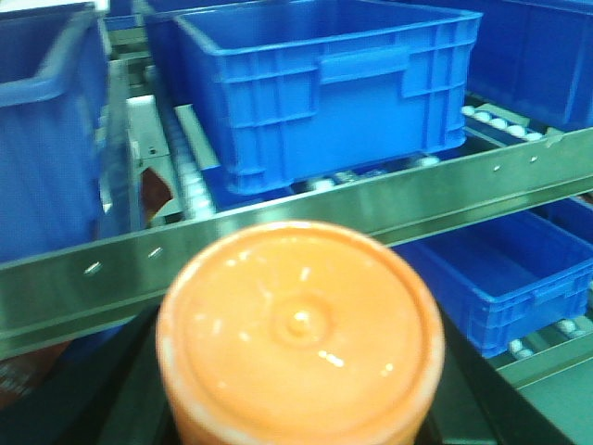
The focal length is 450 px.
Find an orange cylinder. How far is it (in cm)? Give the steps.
Pixel: (299, 333)
Endpoints: (157, 333), (442, 333)
Size in pixels = 442 - 157 = 285 px
True size: about 5.2 cm
Depth = focal length * true size / size in pixels = 450 * 5.2 / 285 = 8.2 cm
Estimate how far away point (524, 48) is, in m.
0.68
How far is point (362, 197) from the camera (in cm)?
53.8
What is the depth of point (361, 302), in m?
0.09
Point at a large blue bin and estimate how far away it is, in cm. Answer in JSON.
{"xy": [35, 34], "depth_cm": 74.1}
